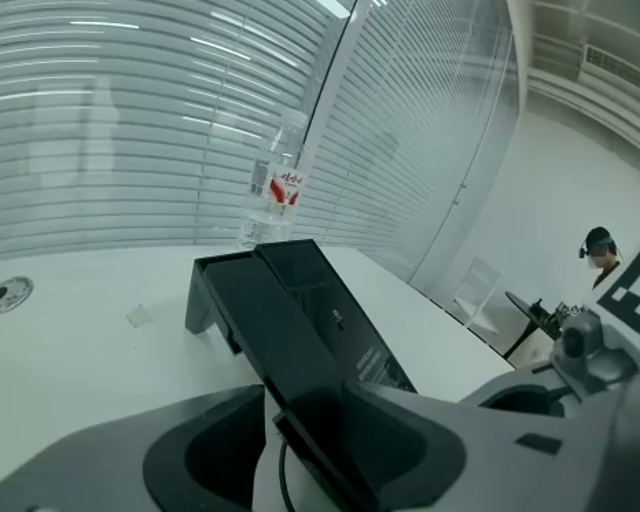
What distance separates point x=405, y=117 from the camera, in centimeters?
around 54.4 cm
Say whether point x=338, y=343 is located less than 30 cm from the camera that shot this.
yes
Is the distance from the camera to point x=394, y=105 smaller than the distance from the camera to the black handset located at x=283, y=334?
no
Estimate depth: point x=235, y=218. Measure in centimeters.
around 38.6 cm
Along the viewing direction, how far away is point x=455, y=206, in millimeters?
around 1137 mm
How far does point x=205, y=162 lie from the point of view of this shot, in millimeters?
around 303 mm
